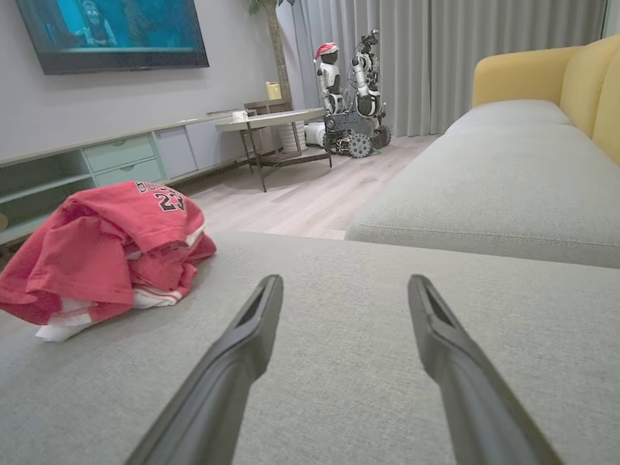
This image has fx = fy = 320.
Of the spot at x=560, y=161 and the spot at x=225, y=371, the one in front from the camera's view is the spot at x=225, y=371.
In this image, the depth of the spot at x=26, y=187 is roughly 178.0 cm.
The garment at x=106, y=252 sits 36.5 cm from the camera.
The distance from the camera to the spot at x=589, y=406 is 16.7 cm.
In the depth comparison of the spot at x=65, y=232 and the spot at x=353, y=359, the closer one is the spot at x=353, y=359.
